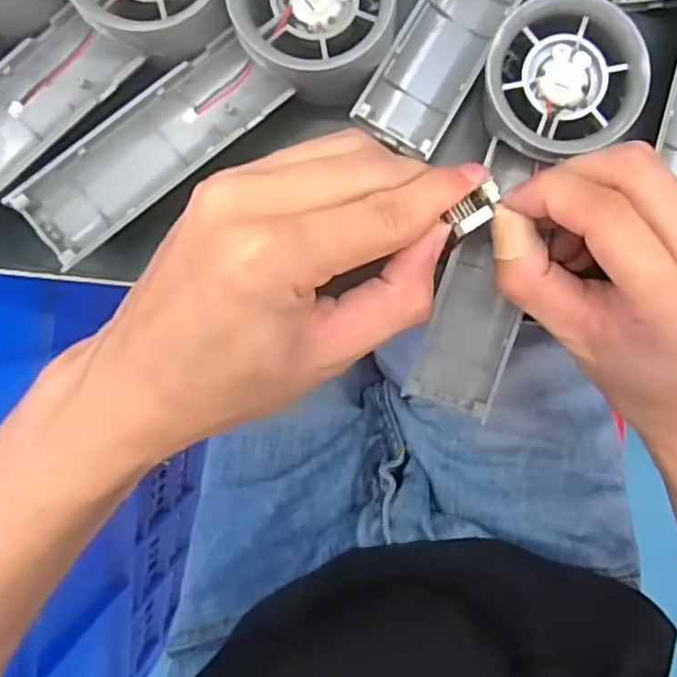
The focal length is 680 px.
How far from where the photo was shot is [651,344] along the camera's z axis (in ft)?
0.678

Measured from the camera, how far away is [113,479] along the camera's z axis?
245mm

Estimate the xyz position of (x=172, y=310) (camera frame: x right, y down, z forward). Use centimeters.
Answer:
(-4.6, -1.0, 21.3)

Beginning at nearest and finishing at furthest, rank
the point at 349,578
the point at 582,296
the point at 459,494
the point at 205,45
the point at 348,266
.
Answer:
the point at 348,266 < the point at 582,296 < the point at 205,45 < the point at 349,578 < the point at 459,494

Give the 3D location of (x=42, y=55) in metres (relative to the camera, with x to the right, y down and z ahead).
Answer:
(-0.108, -0.107, 0.270)

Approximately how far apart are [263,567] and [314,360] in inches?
10.86

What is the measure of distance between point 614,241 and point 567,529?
10.60 inches

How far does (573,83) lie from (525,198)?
0.175ft

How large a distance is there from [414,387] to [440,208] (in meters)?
0.078

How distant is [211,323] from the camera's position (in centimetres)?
20.5

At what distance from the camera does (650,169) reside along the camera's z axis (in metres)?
0.198

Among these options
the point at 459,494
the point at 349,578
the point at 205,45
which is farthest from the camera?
the point at 459,494

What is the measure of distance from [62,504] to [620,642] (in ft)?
1.003

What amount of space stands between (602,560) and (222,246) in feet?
1.099

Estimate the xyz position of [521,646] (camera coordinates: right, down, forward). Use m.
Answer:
(0.095, 0.152, 0.358)

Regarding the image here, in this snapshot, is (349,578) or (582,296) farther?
(349,578)

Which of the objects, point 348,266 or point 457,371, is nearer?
point 348,266

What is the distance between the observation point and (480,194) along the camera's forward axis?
23.1cm

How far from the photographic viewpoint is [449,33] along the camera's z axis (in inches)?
10.01

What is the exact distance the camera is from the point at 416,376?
26.8 cm

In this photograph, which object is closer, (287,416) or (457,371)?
(457,371)

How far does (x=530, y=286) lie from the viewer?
22.8cm

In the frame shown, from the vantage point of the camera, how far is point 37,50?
0.268m
